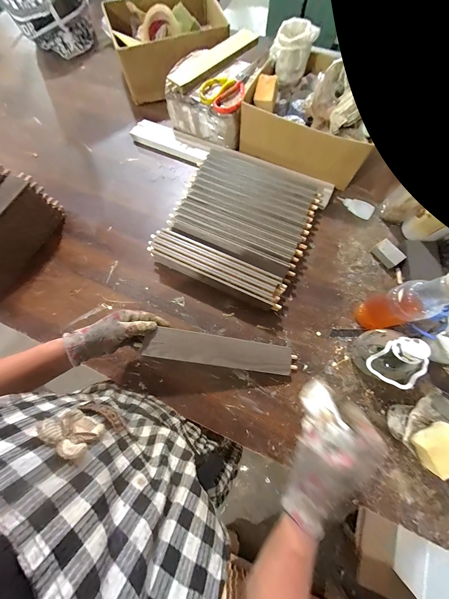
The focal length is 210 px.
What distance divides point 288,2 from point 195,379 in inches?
52.18

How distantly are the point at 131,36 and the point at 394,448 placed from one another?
119.4 centimetres

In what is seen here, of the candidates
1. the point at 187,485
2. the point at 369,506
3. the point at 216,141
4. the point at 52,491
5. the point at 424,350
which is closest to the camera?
the point at 52,491

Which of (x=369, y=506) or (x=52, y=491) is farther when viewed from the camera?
(x=369, y=506)

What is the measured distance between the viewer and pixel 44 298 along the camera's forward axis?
476mm

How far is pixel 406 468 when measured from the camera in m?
0.37

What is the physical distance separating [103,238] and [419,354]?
2.216 ft

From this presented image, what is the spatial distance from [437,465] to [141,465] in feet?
1.33

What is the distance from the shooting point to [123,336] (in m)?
0.33

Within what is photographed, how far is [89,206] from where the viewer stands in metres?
0.55

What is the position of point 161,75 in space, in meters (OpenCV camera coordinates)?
(-0.181, -0.646, 0.593)

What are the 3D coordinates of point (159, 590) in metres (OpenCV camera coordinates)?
(-0.045, 0.203, 0.144)

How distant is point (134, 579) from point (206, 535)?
65 mm

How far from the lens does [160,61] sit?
0.56m

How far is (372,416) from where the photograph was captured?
0.39 meters

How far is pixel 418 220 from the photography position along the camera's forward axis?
43.9 centimetres

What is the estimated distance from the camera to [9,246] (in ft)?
1.59

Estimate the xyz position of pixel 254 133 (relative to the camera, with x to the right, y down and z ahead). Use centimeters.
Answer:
(7.5, -41.2, 51.2)

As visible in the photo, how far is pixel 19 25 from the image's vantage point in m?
0.61

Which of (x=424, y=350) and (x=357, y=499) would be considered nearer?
(x=424, y=350)

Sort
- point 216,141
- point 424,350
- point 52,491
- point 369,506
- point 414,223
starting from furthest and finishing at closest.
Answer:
point 216,141
point 414,223
point 369,506
point 424,350
point 52,491

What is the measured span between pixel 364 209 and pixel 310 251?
6.72 inches
